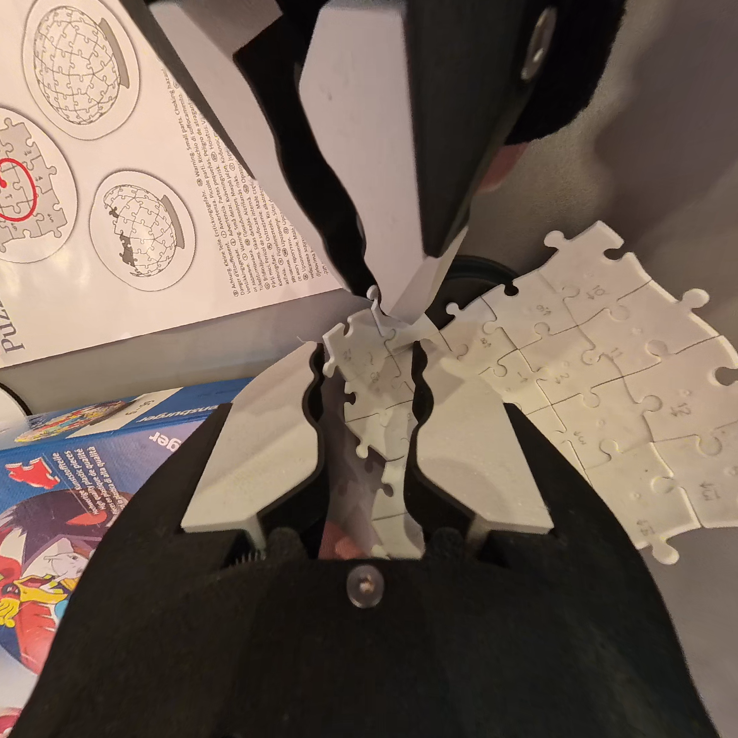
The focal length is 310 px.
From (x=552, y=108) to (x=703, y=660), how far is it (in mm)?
322

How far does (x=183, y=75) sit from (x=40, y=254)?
0.13 metres

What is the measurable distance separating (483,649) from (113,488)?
0.456ft

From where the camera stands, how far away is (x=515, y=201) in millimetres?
136

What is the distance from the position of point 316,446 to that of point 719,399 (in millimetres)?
120

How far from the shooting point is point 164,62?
2.97 inches

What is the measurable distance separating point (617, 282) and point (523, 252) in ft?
0.14

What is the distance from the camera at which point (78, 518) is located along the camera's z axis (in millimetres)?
124

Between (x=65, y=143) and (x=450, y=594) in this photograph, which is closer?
(x=450, y=594)

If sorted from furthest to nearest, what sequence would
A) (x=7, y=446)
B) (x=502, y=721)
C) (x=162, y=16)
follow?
(x=7, y=446)
(x=162, y=16)
(x=502, y=721)

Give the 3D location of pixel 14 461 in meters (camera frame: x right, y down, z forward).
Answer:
(-0.134, 0.035, 0.117)

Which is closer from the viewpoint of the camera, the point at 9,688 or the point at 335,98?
the point at 335,98

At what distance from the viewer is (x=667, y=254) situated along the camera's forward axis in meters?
0.14

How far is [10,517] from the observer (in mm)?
123

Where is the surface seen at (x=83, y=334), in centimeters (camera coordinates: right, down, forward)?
(-14.3, -1.7, 15.6)

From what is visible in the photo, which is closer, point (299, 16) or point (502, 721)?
point (502, 721)

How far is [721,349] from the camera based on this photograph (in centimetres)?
9.2

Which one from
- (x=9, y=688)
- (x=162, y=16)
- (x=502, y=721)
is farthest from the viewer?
(x=9, y=688)

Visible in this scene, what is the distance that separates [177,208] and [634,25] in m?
0.20

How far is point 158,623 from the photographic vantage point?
0.147 feet

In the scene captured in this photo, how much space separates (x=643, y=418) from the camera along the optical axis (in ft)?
0.36

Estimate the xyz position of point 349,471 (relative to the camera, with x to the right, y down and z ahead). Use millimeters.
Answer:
(-11, 57, 172)

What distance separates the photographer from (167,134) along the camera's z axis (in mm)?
133
